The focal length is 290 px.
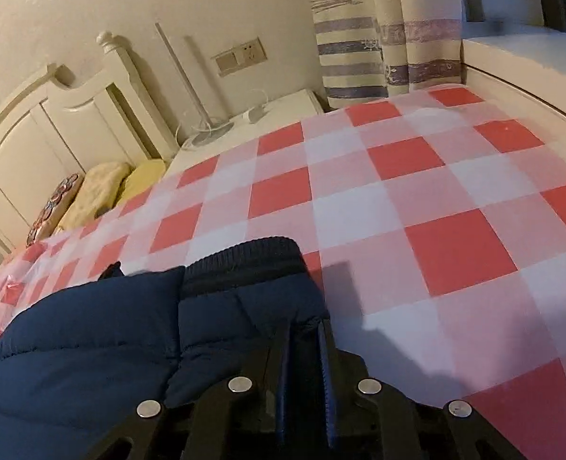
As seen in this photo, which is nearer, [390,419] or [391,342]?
[390,419]

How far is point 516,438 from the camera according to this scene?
0.07 m

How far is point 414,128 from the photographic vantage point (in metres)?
0.26

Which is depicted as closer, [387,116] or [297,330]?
[297,330]

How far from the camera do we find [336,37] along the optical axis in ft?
1.98

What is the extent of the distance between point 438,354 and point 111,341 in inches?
7.52

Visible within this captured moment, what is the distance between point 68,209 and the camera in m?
0.86

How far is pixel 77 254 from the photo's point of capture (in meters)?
0.37

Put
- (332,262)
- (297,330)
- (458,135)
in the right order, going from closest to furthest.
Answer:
(297,330), (332,262), (458,135)

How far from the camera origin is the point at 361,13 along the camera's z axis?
529 millimetres

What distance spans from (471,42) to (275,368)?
413 mm

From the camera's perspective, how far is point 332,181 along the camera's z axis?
0.807ft

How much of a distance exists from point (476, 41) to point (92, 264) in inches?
22.45

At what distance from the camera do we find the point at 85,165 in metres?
1.05

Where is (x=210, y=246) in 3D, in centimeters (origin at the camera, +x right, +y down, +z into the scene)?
(-6.2, 1.3, 24.4)

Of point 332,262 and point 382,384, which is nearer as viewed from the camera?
point 382,384

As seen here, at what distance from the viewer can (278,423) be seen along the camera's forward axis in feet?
0.20

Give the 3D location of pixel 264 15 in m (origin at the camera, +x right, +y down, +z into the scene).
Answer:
(-0.075, -0.735, 0.800)

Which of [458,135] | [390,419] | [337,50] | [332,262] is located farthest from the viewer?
[337,50]

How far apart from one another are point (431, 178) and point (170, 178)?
13.40 inches

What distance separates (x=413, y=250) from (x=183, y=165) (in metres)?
0.83

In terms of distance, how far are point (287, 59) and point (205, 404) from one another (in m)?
1.07

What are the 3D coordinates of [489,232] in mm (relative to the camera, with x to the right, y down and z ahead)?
(129, -1, 151)
